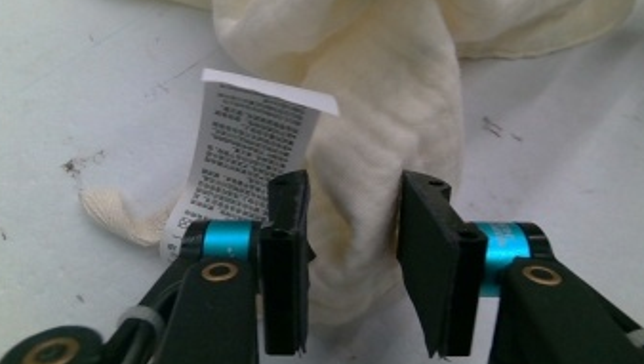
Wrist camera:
The white care label seen at 239,153 — depth? Tell me briefly. -> Around 97 millimeters.
What distance is there between the point at 549,210 and the point at 143,357? Tell me briefly. -> roughly 133 millimeters
the depth at the point at 486,241? Tell me briefly. -> 70 millimeters or so.
